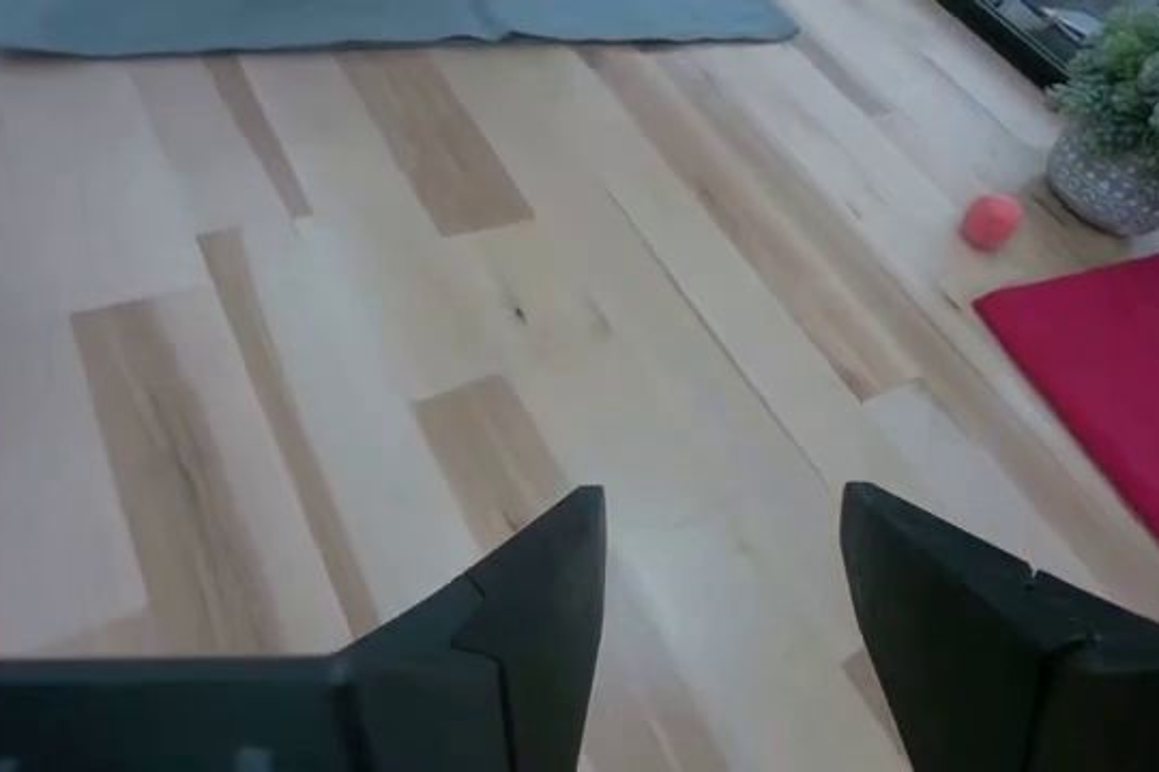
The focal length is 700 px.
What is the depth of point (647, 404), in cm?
27.7
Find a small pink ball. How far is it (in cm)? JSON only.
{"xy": [992, 217], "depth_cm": 39.9}
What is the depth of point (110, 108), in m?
0.285
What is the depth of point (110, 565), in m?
0.192
